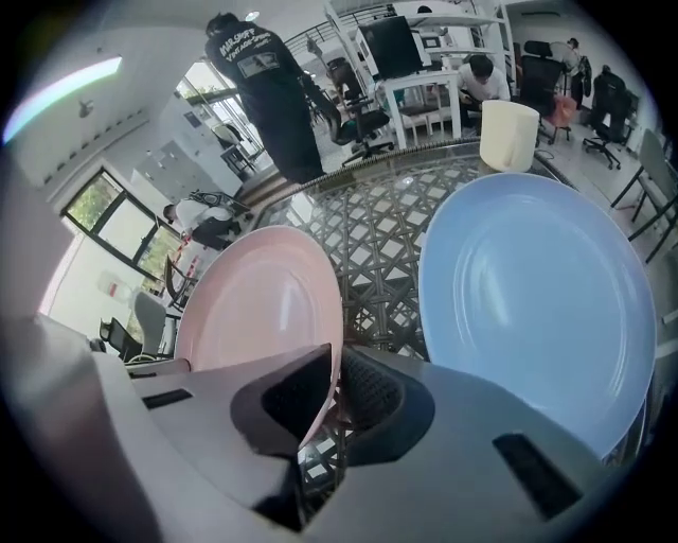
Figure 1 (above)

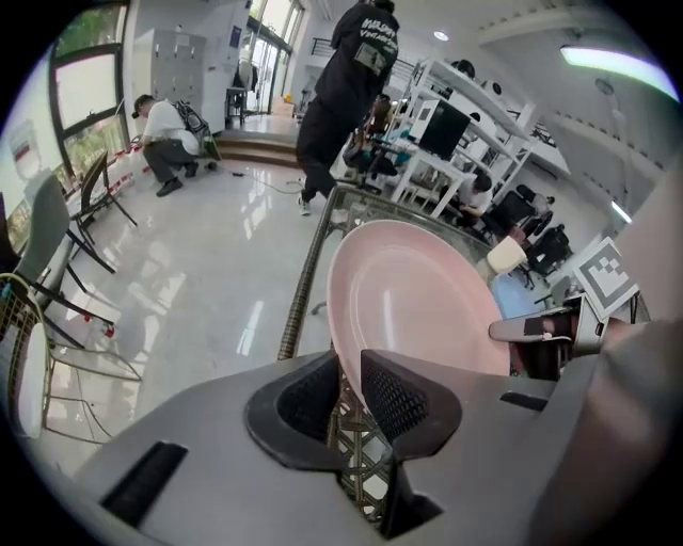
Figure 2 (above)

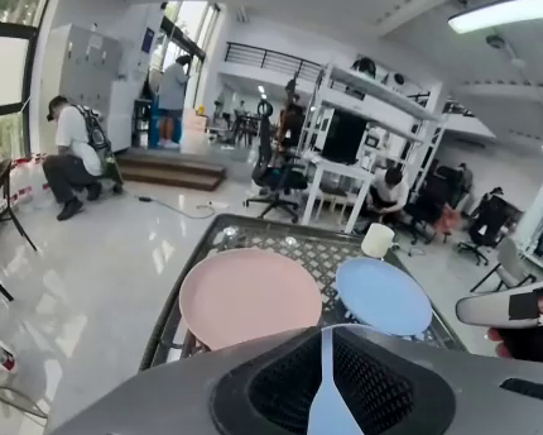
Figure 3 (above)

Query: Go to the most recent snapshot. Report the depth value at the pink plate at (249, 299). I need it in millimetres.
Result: Close to 353 mm.
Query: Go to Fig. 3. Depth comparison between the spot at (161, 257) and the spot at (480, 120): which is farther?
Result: The spot at (480, 120) is more distant.
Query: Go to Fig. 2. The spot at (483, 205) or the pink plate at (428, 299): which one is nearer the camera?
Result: It looks like the pink plate at (428, 299) is nearer.
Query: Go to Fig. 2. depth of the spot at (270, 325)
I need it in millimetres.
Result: Roughly 773 mm.
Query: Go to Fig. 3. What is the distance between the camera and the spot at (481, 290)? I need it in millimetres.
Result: 1386 mm from the camera.
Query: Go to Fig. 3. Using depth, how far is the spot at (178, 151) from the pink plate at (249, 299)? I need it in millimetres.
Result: ~3364 mm
